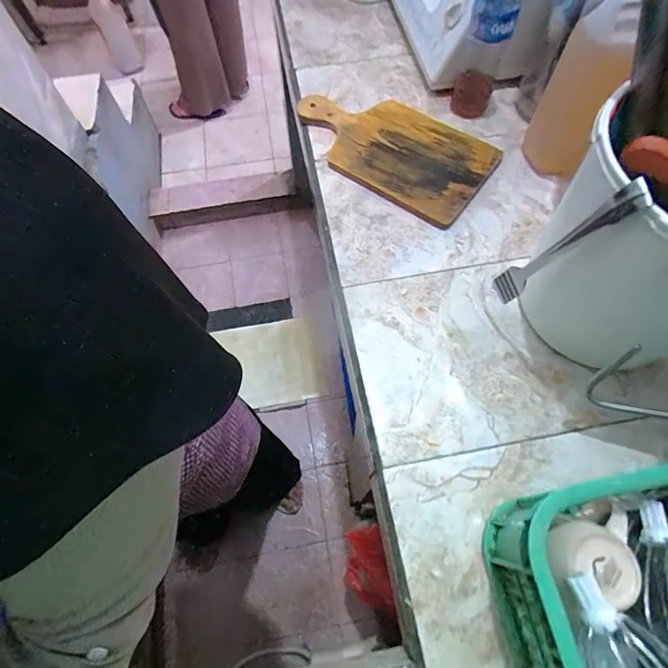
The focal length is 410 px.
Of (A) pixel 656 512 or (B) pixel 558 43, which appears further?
(B) pixel 558 43

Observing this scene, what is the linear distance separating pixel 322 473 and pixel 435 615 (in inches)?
34.18

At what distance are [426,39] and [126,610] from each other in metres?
0.984

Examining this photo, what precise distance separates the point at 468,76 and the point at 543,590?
80.0cm

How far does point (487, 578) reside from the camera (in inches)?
16.66

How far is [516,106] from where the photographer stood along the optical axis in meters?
0.737

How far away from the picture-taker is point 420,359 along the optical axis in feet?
1.720

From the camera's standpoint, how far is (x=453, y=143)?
67.3 cm

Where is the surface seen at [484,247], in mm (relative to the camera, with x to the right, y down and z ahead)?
(225, -129, 609)

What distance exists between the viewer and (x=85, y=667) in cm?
24.6

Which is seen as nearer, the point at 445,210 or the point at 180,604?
the point at 445,210

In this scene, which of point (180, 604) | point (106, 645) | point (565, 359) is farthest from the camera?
point (180, 604)

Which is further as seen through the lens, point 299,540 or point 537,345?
point 299,540

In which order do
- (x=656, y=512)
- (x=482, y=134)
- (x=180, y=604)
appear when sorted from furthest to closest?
(x=180, y=604) → (x=482, y=134) → (x=656, y=512)

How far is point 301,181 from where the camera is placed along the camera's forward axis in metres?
1.592

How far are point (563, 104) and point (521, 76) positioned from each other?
0.090 m

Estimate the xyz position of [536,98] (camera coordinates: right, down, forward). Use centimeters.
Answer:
(35.9, -41.7, 72.2)

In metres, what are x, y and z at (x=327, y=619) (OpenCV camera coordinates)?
(-0.018, 0.758, 1.080)

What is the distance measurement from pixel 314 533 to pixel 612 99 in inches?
45.79

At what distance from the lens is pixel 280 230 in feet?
5.364

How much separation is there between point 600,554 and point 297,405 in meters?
1.081

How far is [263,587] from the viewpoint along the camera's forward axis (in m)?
1.107

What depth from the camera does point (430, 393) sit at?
510 mm
